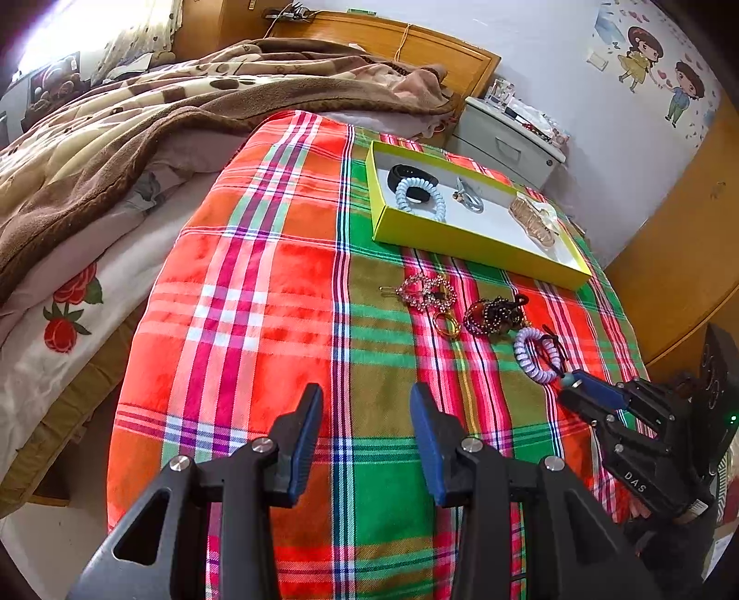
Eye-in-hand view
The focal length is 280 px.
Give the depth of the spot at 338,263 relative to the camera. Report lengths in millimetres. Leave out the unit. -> 195
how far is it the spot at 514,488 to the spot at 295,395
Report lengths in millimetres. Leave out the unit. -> 110
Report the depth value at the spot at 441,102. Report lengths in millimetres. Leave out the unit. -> 715
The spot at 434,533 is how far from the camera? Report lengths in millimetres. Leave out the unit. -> 113
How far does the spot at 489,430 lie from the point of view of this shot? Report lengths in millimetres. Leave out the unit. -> 156
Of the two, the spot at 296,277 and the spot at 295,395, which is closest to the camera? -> spot at 295,395
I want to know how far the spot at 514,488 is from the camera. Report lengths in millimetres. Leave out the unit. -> 61
